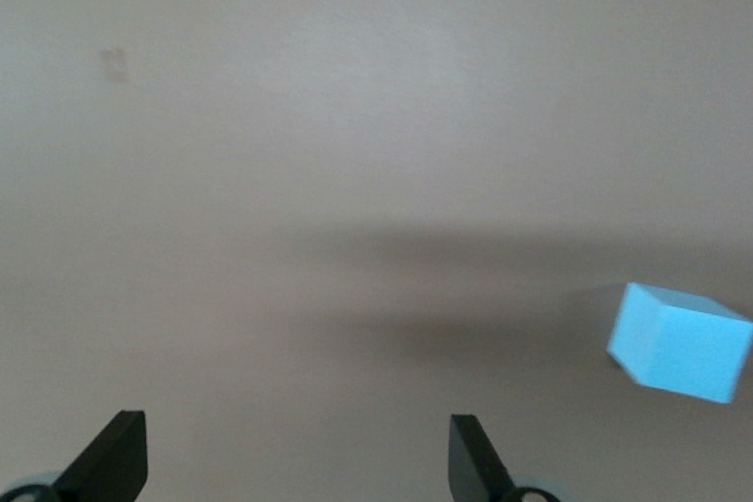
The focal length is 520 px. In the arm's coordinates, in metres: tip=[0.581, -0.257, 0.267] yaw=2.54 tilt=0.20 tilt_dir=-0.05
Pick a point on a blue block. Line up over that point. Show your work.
Blue block: at (677, 341)
Where the gripper would land: (375, 239)
Offset right in the image ≈ 0.212 m
Offset up in the image ≈ -0.057 m
Image right, in the arm's axes = (cos(yaw), sin(yaw)) = (cos(2.54), sin(2.54)) = (-0.824, 0.566)
Image up, in the arm's axes = (-sin(yaw), cos(yaw)) = (-0.566, -0.824)
Move = offset right × image right + offset up × image up = 0.212 × (-0.824, 0.566) + (-0.057) × (-0.566, -0.824) = (-0.142, 0.167) m
New position = tip + move = (0.581, -0.257) + (-0.142, 0.167) = (0.439, -0.090) m
Distance to move = √((-0.142)² + 0.167²) = 0.219 m
Lined up before the move (within 0.02 m)? 0.219 ≥ 0.02, so no
